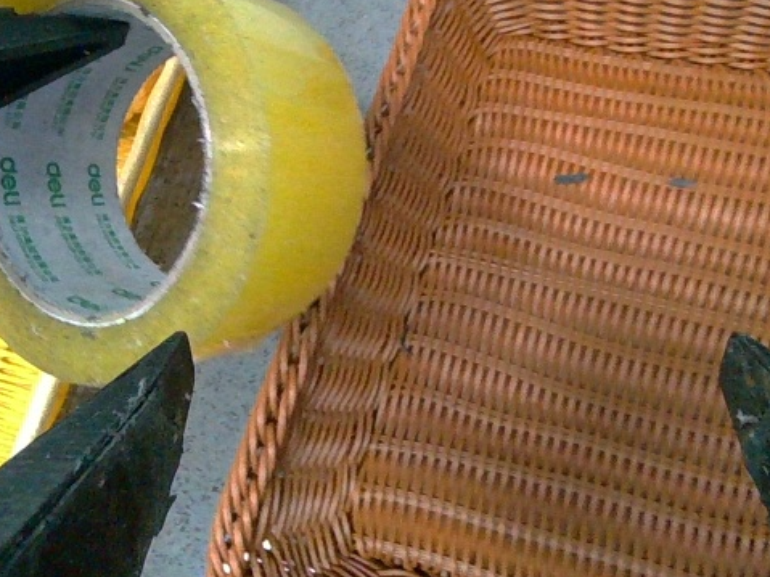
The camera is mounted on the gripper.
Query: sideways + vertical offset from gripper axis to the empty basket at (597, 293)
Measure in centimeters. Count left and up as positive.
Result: [-8.8, -11.4]
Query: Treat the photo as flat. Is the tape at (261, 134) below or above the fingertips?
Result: above
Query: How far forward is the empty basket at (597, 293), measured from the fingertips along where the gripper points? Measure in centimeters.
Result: 16.1
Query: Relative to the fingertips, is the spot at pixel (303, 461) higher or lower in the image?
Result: lower
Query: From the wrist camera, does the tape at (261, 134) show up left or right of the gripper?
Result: left
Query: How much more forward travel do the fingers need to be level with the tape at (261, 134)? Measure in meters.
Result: 0.054
